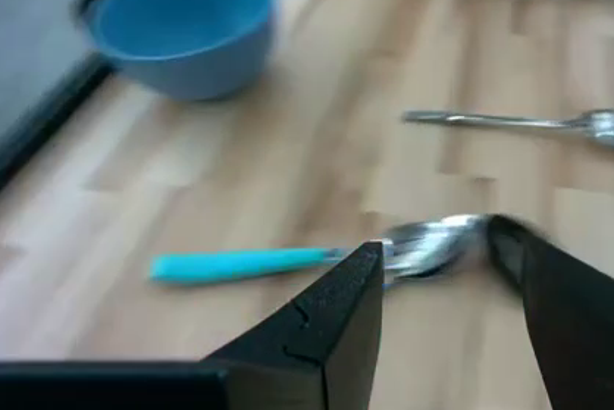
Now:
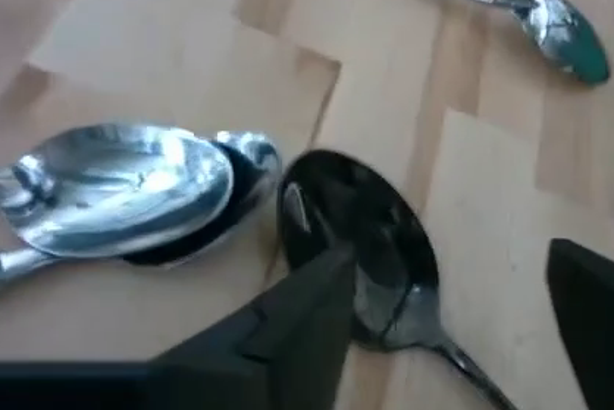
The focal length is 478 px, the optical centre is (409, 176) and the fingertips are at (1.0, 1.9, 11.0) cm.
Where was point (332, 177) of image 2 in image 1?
[503, 234]
